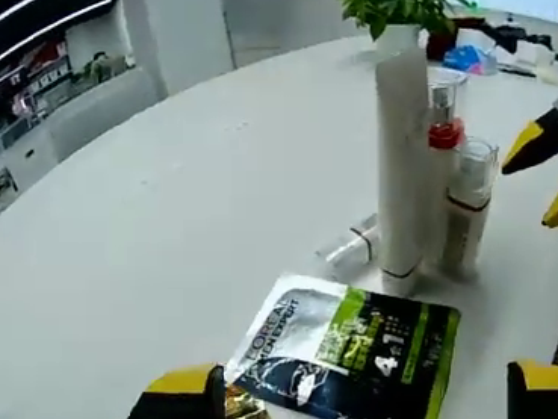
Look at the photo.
Comparing the white tabletop seen at (x=142, y=253) and the surface at (x=271, y=82), the smaller distance from the camera belongs to the white tabletop seen at (x=142, y=253).
Comparing the surface at (x=282, y=34) and the gold foil scrap seen at (x=239, y=413), the smaller distance from the camera belongs to the gold foil scrap seen at (x=239, y=413).
Comparing the surface at (x=283, y=91) and the dark green sachet pack seen at (x=356, y=353), the smaller distance from the camera belongs to the dark green sachet pack seen at (x=356, y=353).
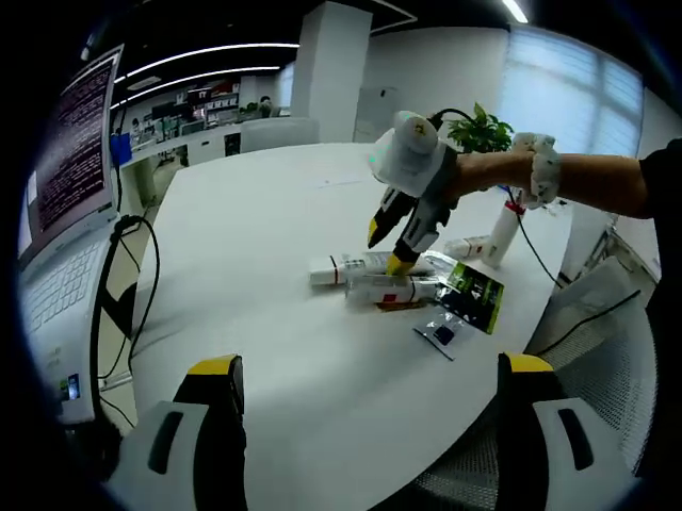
Comparing the white bottle seen at (x=502, y=234) and the potted plant seen at (x=480, y=130), the smaller distance from the camera belongs to the white bottle.
Comparing the small dark sachet seen at (x=439, y=332) and the surface at (x=280, y=115), the smaller distance from the camera belongs to the small dark sachet seen at (x=439, y=332).
Comparing the surface at (x=490, y=124) and the surface at (x=229, y=118), the smaller distance from the camera belongs to the surface at (x=490, y=124).
